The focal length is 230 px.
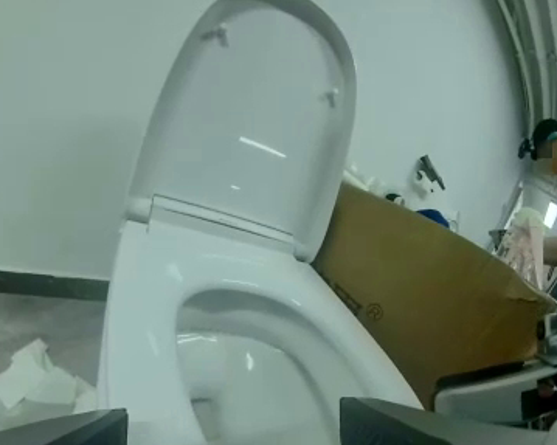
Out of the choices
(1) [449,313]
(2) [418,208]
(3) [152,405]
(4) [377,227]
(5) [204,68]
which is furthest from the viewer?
(2) [418,208]

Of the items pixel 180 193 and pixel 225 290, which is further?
pixel 180 193

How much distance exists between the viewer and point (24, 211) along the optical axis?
443 millimetres

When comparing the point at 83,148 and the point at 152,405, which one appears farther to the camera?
the point at 83,148

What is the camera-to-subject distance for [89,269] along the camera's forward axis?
59.7cm

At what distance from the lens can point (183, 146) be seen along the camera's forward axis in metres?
0.385

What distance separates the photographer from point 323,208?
0.509 meters

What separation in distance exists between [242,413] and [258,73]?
2.078 feet

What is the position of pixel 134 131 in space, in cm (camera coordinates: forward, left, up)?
(56.7, 37.3, 26.9)

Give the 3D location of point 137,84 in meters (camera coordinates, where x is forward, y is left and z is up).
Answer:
(0.532, 0.343, 0.385)

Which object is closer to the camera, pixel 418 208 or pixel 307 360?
pixel 307 360

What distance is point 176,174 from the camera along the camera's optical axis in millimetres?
385

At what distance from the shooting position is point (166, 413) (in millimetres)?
103

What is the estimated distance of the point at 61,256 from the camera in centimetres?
53.5

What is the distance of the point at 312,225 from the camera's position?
515mm

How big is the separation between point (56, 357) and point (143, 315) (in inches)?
21.71

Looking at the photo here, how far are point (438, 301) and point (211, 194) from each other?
418 mm

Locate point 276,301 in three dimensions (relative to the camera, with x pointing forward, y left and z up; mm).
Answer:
(347, 0, -120)

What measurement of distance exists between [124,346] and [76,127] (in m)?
0.639

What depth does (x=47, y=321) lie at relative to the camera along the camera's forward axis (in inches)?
17.49

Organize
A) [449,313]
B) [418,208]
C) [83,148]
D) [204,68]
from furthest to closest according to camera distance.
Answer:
1. [418,208]
2. [83,148]
3. [204,68]
4. [449,313]

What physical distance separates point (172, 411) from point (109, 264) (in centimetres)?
71.3

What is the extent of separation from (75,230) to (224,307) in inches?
22.28
